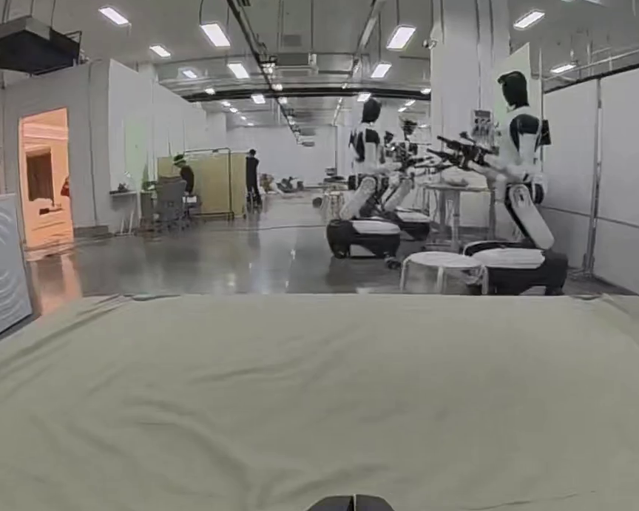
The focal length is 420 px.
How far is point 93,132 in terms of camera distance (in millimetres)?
6611

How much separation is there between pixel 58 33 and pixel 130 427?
25.484 ft

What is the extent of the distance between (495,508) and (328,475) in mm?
174

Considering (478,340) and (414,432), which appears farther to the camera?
(478,340)

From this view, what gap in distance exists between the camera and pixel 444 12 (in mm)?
5710

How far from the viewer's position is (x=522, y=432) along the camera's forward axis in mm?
449

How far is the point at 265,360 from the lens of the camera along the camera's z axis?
27.54 inches

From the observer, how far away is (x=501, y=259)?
2552 mm

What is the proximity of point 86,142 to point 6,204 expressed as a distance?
16.802 ft

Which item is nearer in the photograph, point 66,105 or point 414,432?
point 414,432

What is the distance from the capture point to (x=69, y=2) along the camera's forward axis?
23.159ft

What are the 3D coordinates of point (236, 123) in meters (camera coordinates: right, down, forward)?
(-1.672, -2.666, 8.173)

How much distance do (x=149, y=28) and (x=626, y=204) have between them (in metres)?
9.029

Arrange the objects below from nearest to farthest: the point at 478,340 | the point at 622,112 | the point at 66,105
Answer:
the point at 478,340
the point at 622,112
the point at 66,105

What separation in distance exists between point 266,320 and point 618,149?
3327 mm

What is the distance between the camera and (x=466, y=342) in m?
0.765

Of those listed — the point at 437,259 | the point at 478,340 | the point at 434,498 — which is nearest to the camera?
the point at 434,498

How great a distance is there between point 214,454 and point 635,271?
3355mm

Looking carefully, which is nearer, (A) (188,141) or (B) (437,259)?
(B) (437,259)

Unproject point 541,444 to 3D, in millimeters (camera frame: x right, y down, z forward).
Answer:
(264, 220, 418)

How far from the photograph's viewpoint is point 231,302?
1.054 metres

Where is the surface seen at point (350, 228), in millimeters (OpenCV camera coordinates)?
(300, -261, 4052)

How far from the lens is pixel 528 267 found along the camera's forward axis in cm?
248.8
